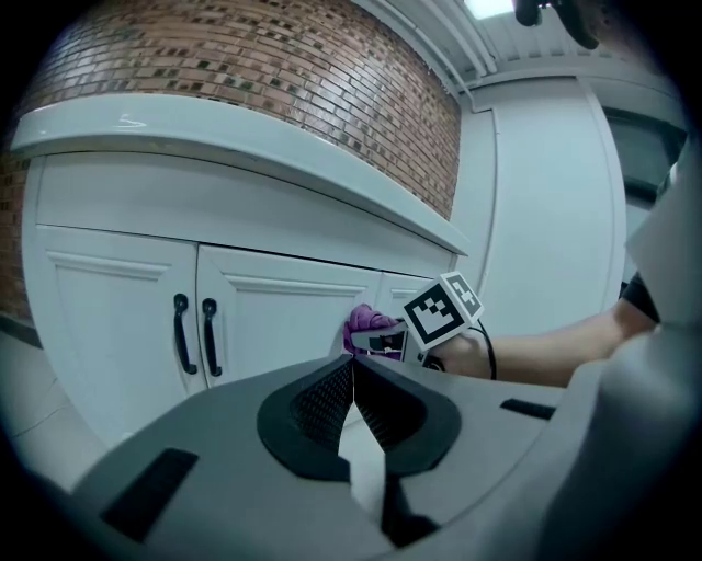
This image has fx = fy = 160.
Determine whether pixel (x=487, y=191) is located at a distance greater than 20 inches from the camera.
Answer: Yep
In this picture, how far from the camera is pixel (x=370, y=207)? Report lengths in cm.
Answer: ~23.4 centimetres
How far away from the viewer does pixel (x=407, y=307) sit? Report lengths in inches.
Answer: ~7.3 inches
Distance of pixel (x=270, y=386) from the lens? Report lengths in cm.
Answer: ~6.4 centimetres
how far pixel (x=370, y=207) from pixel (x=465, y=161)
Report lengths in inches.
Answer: ~64.5 inches
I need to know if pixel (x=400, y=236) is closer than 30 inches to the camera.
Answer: Yep
